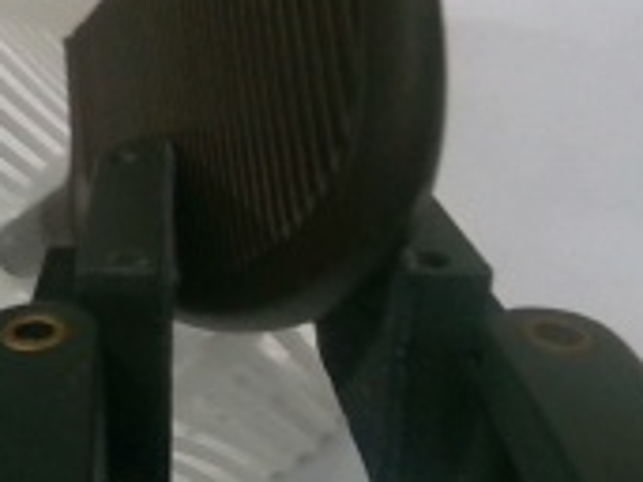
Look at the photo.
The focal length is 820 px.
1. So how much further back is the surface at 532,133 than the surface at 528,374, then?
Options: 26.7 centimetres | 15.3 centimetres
15.3 centimetres
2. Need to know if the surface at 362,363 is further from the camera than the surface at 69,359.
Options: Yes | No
Yes
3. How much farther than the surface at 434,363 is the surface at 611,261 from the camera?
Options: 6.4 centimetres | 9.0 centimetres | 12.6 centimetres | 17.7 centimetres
12.6 centimetres
